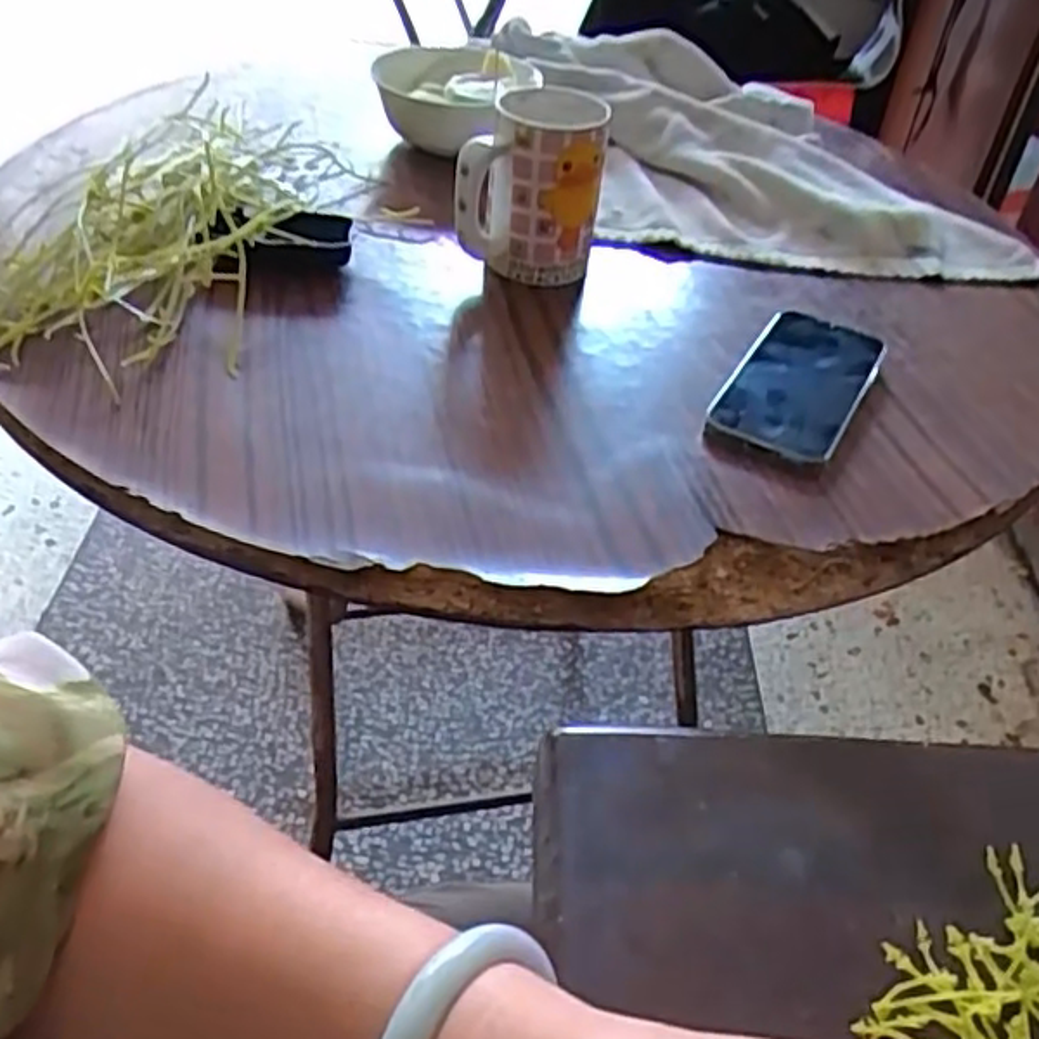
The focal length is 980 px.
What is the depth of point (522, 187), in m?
0.675
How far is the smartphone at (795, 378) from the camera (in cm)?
64.8
